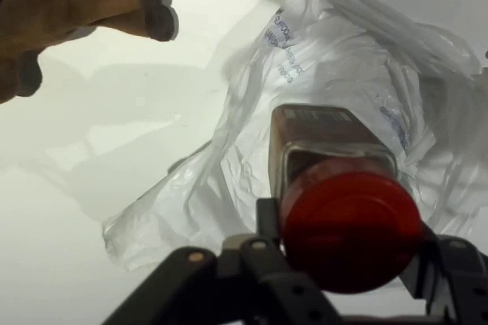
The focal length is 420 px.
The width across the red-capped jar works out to 4 cm.
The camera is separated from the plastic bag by 38 cm.
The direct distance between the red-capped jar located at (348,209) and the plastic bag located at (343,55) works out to 28 cm.
